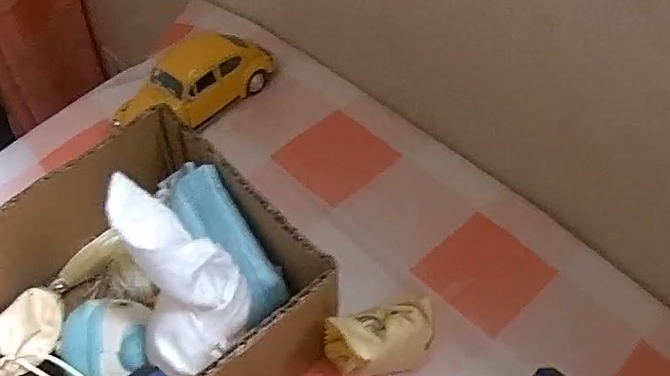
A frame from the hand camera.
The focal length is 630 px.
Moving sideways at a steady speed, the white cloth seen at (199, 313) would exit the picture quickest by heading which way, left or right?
left
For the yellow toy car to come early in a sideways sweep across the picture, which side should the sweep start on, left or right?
left
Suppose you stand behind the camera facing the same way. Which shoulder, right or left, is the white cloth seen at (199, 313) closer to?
left
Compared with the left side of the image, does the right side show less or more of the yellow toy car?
less
